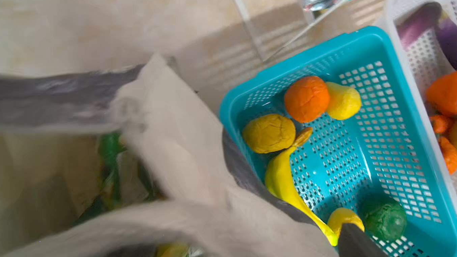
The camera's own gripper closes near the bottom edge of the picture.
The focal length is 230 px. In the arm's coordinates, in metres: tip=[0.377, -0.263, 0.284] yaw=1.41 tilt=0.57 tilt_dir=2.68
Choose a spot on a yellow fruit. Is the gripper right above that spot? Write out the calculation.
Yellow fruit: at (270, 131)
Spot straight below the gripper: (209, 158)
Gap right in the picture ≈ 0.087 m
Gap up in the picture ≈ 0.039 m
Picture right, in the arm's axes = (cos(yaw), sin(yaw)) = (cos(1.41), sin(1.41)) = (0.160, 0.987)
Picture up, in the arm's axes = (-sin(yaw), cos(yaw)) = (-0.987, 0.160)
Move = gap right × picture right + gap up × picture up = 0.087 × (0.160, 0.987) + 0.039 × (-0.987, 0.160) = (-0.025, 0.092) m
Goal = tip + move = (0.377, -0.263) + (-0.025, 0.092) = (0.352, -0.171) m
Length of the move = √((-0.025)² + 0.092²) = 0.095 m
Lined up (within 0.02 m)? 0.095 ≥ 0.02, so no
